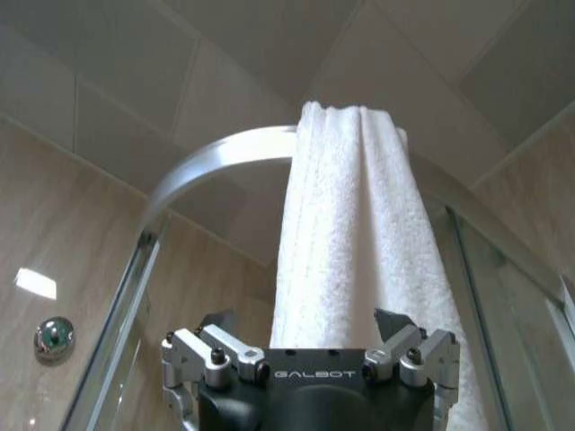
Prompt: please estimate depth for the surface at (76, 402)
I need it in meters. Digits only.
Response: 0.487

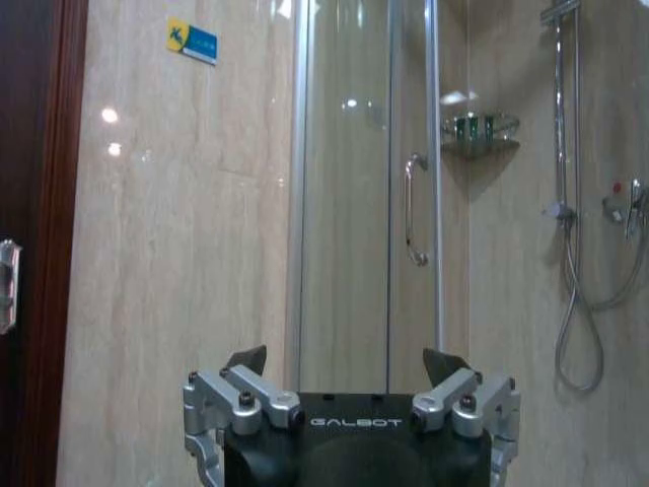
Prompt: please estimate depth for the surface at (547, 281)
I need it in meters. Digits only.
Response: 1.125

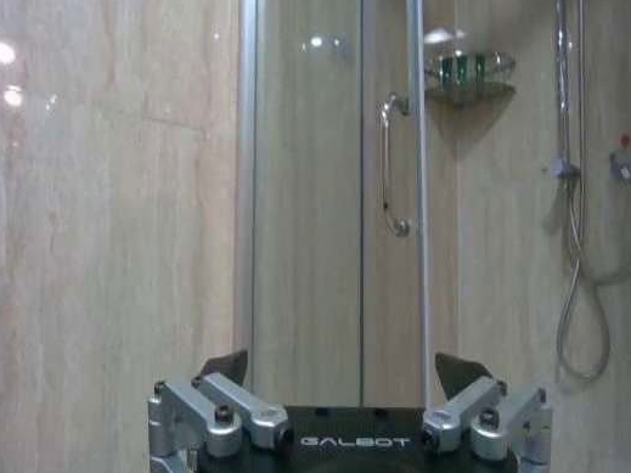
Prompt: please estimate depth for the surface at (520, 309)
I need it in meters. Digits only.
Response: 1.164

